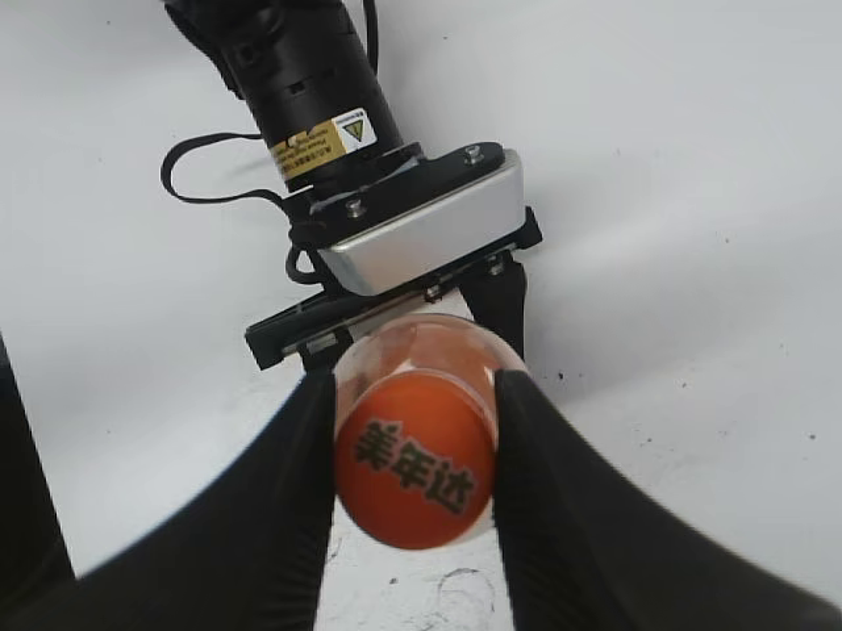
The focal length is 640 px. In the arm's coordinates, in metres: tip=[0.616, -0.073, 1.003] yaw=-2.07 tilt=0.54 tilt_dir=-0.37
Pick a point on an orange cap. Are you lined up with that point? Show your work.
Orange cap: at (413, 454)
Going straight down, the gripper lands at: (417, 426)
Offset right in the image: about 0.001 m
Offset up in the image: about -0.003 m
Image right, in the arm's axes = (cos(yaw), sin(yaw)) = (cos(-2.07), sin(-2.07)) = (-0.479, -0.878)
Image up, in the arm's axes = (-sin(yaw), cos(yaw)) = (0.878, -0.479)
Move = offset right * image right + offset up * image up = 0.001 * (-0.479, -0.878) + (-0.003) * (0.878, -0.479) = (-0.003, 0.001) m
Goal = tip + move = (0.616, -0.073) + (-0.003, 0.001) = (0.613, -0.072) m
Distance to move = sqrt((-0.003)^2 + 0.001^2) = 0.003 m
Lined up (within 0.02 m)? 0.003 < 0.02, so yes
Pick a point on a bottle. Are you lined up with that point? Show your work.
Bottle: at (416, 408)
Going straight down, the gripper lands at: (417, 426)
Offset right in the image: about 0.001 m
Offset up in the image: about 0.004 m
Image right, in the arm's axes = (cos(yaw), sin(yaw)) = (cos(-2.07), sin(-2.07)) = (-0.479, -0.878)
Image up, in the arm's axes = (-sin(yaw), cos(yaw)) = (0.878, -0.479)
Move = offset right * image right + offset up * image up = 0.001 * (-0.479, -0.878) + 0.004 * (0.878, -0.479) = (0.003, -0.003) m
Goal = tip + move = (0.616, -0.073) + (0.003, -0.003) = (0.619, -0.076) m
Distance to move = sqrt(0.003^2 + (-0.003)^2) = 0.004 m
Lined up (within 0.02 m)? 0.004 < 0.02, so yes
